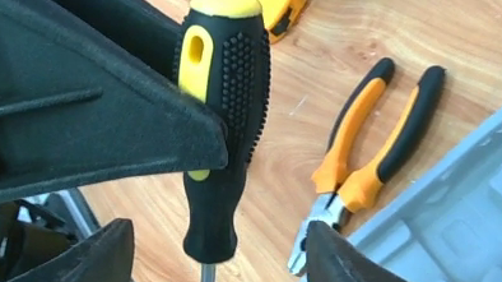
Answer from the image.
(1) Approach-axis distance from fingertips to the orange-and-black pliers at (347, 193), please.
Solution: 11.1 cm.
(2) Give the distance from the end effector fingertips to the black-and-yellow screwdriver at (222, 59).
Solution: 5.5 cm.
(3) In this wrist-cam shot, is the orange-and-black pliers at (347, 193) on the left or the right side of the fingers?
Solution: Right.
